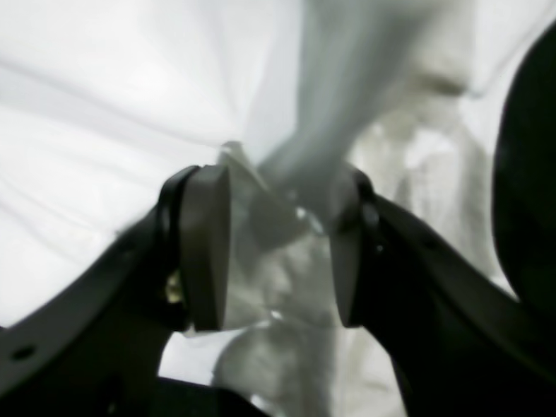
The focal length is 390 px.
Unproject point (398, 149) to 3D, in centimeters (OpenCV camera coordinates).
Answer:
(4.7, -2.3, 15.1)

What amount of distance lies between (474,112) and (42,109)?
167 mm

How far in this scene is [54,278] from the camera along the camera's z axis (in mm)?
158

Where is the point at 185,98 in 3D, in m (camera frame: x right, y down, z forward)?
(-0.035, -0.042, 0.145)

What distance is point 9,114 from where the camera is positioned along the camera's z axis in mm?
148

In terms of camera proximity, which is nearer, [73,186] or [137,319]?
[137,319]

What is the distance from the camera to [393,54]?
142mm

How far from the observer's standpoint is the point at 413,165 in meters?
0.151

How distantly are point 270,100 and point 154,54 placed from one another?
0.047 metres

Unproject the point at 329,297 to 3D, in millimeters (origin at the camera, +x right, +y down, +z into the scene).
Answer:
(20, 35, 155)

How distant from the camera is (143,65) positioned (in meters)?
0.143

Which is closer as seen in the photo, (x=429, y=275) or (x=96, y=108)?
(x=429, y=275)

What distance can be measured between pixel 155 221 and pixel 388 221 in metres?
0.051

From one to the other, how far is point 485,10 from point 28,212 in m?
0.193

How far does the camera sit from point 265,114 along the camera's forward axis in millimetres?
147

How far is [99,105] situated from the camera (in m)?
0.147

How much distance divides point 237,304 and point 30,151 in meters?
0.103

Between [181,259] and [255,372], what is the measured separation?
100 mm

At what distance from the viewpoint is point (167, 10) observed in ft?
0.459

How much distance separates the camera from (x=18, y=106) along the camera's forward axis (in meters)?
0.147
